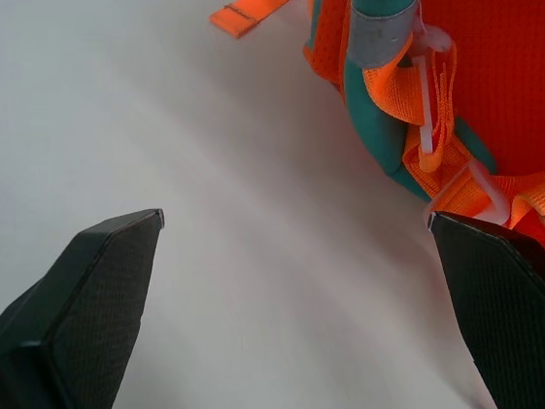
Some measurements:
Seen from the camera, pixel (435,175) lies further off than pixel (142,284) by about 4.9 centimetres.
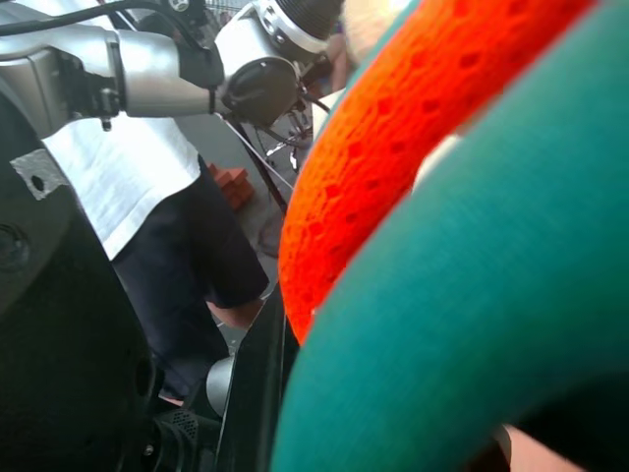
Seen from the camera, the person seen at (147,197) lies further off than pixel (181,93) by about 33.6 centimetres.
